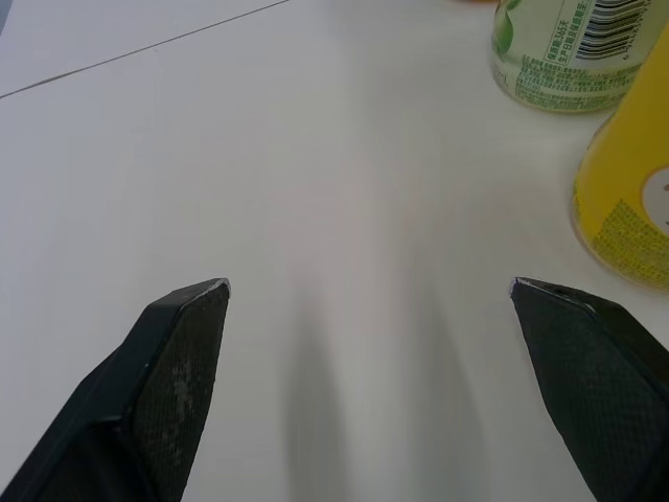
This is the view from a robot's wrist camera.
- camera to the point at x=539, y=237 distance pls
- 14.2 cm
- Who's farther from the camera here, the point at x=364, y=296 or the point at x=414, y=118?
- the point at x=414, y=118
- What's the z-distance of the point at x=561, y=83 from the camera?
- 15.0 cm
